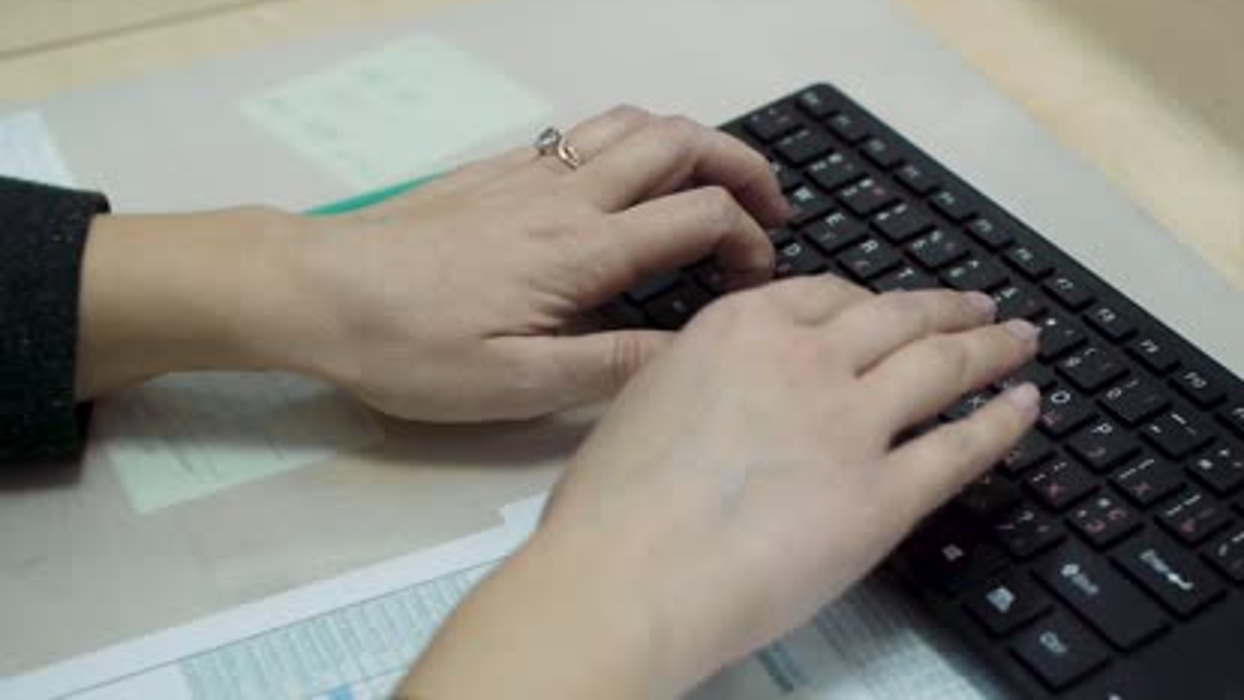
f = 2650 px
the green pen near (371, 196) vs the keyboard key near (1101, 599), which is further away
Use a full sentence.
When the green pen near (371, 196) and the keyboard key near (1101, 599) are compared by camera distance, the farther is the green pen.
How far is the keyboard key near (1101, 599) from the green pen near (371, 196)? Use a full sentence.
From the keyboard key near (1101, 599) to the green pen near (371, 196) it is 0.320m.
